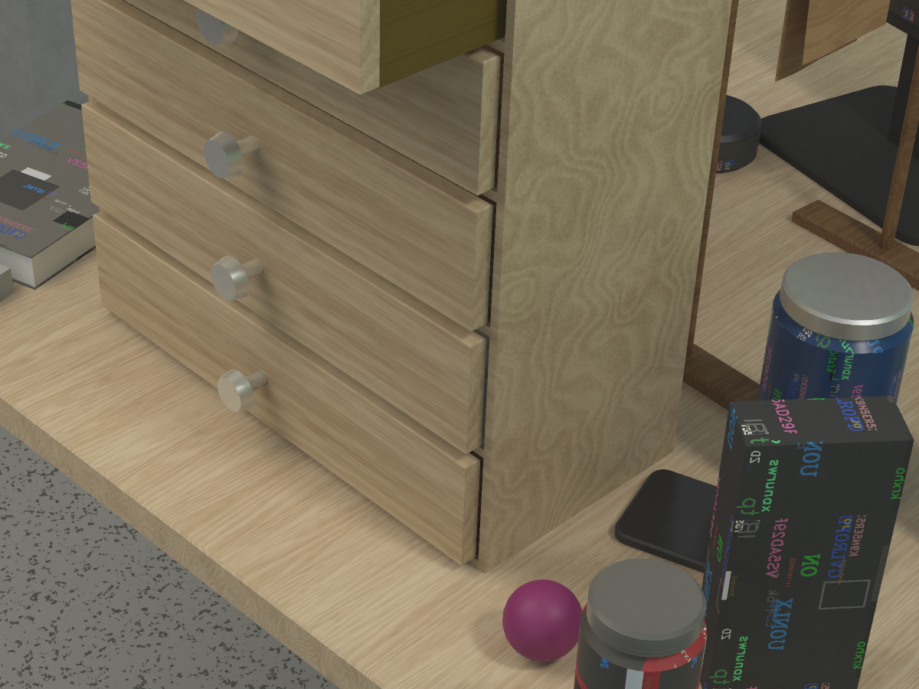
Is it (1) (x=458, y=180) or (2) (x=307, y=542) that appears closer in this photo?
(1) (x=458, y=180)

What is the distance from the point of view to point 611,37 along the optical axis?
3.060 feet

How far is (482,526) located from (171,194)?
299 millimetres

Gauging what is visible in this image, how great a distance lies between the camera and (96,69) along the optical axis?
1160 millimetres

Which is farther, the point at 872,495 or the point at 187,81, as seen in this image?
the point at 187,81

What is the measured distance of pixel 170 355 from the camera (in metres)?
1.252

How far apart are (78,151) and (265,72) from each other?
44.3 cm

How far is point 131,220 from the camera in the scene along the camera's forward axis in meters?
1.205

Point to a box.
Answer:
(800, 540)

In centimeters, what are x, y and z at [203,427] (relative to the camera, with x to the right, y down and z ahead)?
(-16.9, 5.5, 118.8)

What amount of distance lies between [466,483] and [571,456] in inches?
3.32

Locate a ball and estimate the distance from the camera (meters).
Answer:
[542, 620], 0.995 meters

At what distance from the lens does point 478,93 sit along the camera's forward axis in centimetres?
89.4

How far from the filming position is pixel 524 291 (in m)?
0.979

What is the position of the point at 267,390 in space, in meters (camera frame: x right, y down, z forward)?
(-0.124, 0.030, 1.162)

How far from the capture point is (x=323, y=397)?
1.115 m

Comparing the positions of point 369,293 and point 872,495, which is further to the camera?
point 369,293

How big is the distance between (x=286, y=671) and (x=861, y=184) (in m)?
0.787

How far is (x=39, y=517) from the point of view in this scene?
202.5 cm
